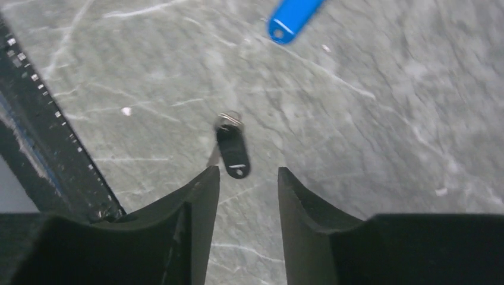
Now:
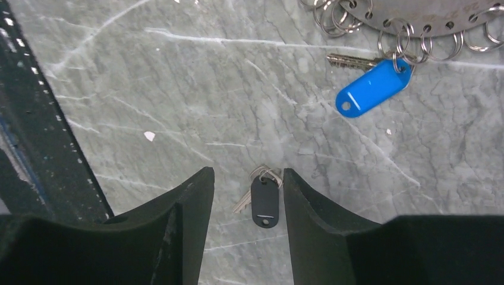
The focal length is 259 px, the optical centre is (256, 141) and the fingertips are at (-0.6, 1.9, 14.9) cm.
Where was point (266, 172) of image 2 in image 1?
[226, 120]
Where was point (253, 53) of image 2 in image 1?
[188, 9]
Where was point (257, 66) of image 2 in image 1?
[195, 20]
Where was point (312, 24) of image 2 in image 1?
out of view
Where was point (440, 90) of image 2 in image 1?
out of view
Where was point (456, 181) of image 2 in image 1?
[410, 83]
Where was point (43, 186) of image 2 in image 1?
[58, 180]
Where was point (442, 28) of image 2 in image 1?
out of view
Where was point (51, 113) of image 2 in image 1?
[52, 111]
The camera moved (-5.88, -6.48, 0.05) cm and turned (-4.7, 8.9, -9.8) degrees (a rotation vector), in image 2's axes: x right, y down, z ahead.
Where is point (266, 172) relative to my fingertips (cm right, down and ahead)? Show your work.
Same point in image 1: (226, 120)
Lens distortion: small
Corrected for the turn = (226, 120) rotated by (4.7, -8.9, 9.8) degrees = (190, 89)
Disparity in y = 89 - 172 = -83 px
Pixels from centre = 89 - 141 = -52 px
Depth = (focal length * move down - pixels from centre * move ahead) / disparity = (259 * (-6.48) - (-52) * 0.05) / (-83) = (-1678.32 - (-2.6)) / (-83) = -1675.72 / (-83) = 20.2 cm
Right of the camera = (x - centre x) * depth / focal length = (266 - 256) * 20.2 / 259 = 0.8 cm
Down from the camera = (y - centre y) * depth / focal length = (172 - 141) * 20.2 / 259 = 2.4 cm
Offset = (right, down, depth) - fingertips = (0.8, 2.4, 20.2) - (-0.6, 1.9, 14.9) = (1.4, 0.5, 5.3) cm
Between the fingers? no
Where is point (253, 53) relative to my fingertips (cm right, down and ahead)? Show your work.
Same point in image 1: (188, 9)
Lens distortion: small
Corrected for the turn = (188, 9) rotated by (4.7, -8.9, 9.8) degrees = (167, -41)
Disparity in y = -41 - 53 = -94 px
Pixels from centre = -41 - 141 = -182 px
Depth = (focal length * move down - pixels from centre * move ahead) / disparity = (259 * (-6.48) - (-182) * 0.05) / (-94) = (-1678.32 - (-9.1)) / (-94) = -1669.22 / (-94) = 17.8 cm
Right of the camera = (x - centre x) * depth / focal length = (253 - 256) * 17.8 / 259 = -0.2 cm
Down from the camera = (y - centre y) * depth / focal length = (53 - 141) * 17.8 / 259 = -6.0 cm
Offset = (right, down, depth) - fingertips = (-0.2, -6.0, 17.8) - (-0.6, 1.9, 14.9) = (0.4, -7.9, 2.9) cm
Between the fingers? no
